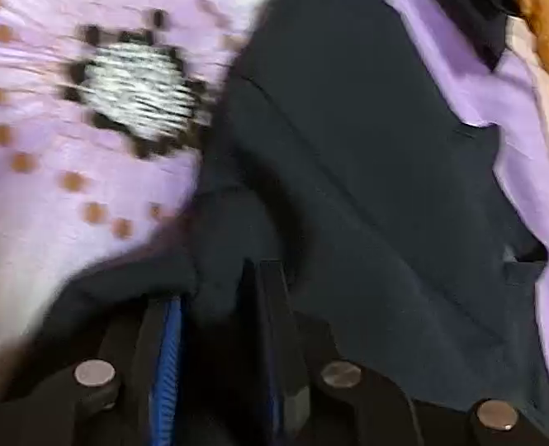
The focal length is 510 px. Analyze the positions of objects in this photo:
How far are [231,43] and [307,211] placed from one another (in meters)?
0.07

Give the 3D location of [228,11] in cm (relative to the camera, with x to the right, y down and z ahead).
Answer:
(-1.7, -7.9, 18.1)

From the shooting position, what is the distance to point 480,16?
36.0 centimetres

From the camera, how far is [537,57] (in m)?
0.62

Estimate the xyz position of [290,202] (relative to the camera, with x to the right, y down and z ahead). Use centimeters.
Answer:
(0.5, -0.6, 15.8)

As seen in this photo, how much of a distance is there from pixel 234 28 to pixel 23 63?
0.09 meters

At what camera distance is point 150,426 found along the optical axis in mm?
78

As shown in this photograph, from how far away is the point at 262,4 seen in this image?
0.20m

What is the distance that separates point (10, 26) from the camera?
0.11 meters

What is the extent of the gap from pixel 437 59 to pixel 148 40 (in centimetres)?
27.8

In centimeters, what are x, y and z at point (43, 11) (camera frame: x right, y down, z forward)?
(-6.2, -5.6, 11.9)

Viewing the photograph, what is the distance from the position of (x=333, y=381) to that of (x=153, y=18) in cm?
12.4

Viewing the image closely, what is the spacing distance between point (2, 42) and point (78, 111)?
2.8cm

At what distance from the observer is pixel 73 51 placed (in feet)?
0.41

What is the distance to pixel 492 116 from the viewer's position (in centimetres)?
42.1

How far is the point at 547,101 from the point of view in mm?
547

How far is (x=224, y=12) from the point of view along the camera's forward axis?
17.9 centimetres

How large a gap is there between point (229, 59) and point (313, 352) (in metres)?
0.12
